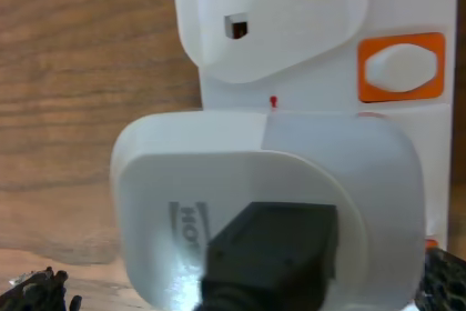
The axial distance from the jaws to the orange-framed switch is 1.5 cm.
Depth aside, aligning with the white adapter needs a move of 2.7 cm right and 3.7 cm up.
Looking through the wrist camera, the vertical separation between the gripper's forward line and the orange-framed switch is 5.6 cm up.
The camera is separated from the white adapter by 6.3 cm.
